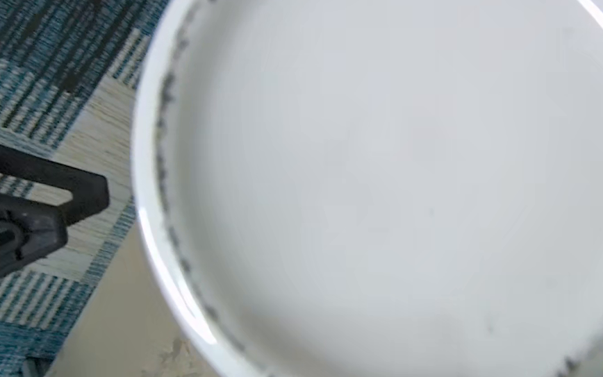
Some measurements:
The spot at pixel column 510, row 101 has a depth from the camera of 0.057 m.
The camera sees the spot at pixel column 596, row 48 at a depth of 0.053 m.
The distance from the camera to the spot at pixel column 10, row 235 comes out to 0.214 m.
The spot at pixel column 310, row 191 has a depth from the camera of 0.064 m.
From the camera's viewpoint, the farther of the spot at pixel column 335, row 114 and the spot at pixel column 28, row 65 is the spot at pixel column 28, row 65.
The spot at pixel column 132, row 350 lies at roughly 0.572 m from the camera.
